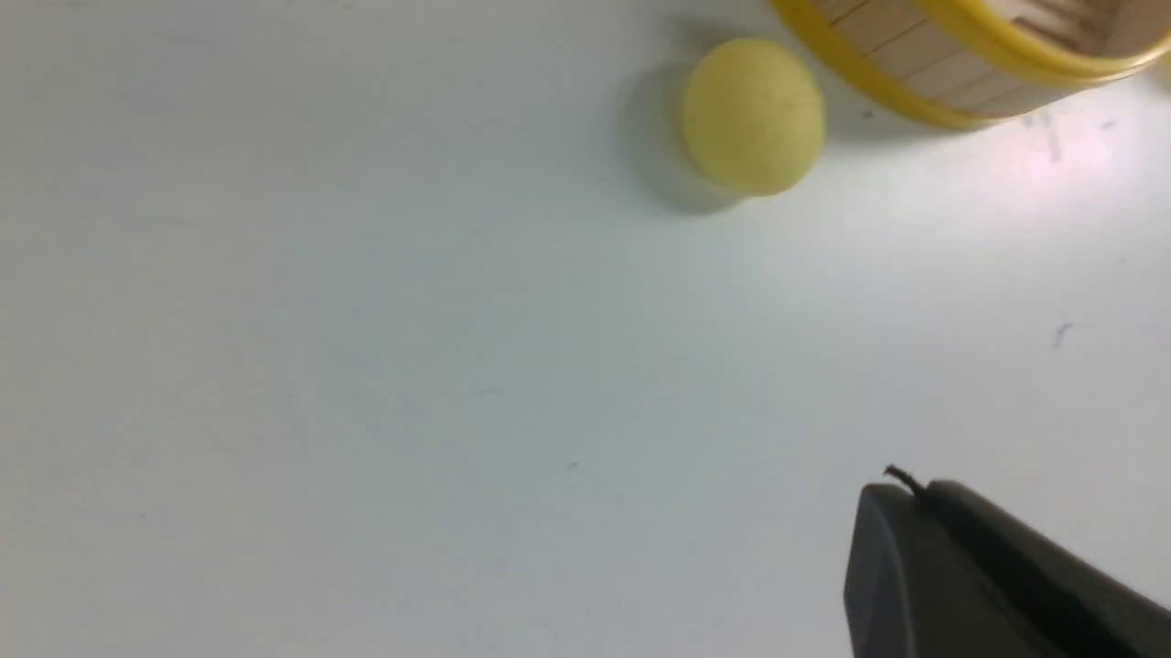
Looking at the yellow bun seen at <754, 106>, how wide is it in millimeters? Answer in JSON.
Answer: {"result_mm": 49}
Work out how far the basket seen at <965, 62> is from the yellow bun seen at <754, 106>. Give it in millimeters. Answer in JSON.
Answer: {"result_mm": 90}
